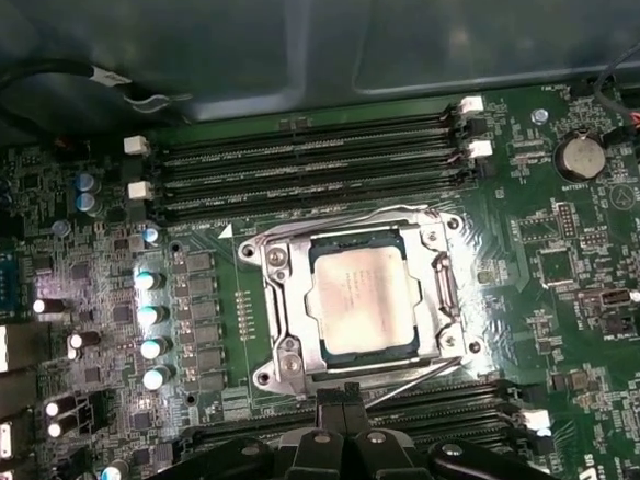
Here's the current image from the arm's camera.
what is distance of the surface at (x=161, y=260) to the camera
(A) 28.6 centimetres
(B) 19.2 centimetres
(B)

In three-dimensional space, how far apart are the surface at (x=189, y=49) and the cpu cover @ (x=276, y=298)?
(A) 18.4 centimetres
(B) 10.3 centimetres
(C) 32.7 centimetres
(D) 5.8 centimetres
(B)

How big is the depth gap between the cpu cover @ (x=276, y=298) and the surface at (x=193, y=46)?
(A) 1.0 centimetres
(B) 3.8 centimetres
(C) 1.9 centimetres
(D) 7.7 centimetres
(B)

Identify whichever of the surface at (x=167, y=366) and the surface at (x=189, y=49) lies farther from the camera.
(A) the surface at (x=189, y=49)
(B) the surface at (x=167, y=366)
(B)

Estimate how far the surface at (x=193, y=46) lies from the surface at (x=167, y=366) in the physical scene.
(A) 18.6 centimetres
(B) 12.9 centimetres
(B)

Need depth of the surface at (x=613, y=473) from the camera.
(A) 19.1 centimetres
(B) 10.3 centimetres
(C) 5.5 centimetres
(A)

